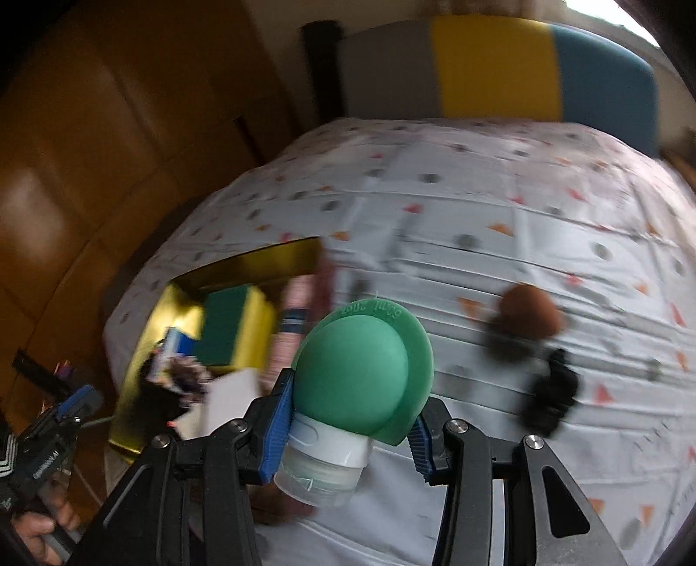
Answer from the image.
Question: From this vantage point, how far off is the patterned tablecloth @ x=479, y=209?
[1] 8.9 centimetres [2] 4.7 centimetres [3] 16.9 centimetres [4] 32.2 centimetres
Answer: [4]

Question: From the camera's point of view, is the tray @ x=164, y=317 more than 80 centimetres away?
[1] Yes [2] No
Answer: [2]

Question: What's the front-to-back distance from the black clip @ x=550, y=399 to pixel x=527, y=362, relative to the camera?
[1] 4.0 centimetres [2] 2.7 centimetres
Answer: [1]

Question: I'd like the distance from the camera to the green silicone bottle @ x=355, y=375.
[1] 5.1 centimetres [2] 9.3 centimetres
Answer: [2]

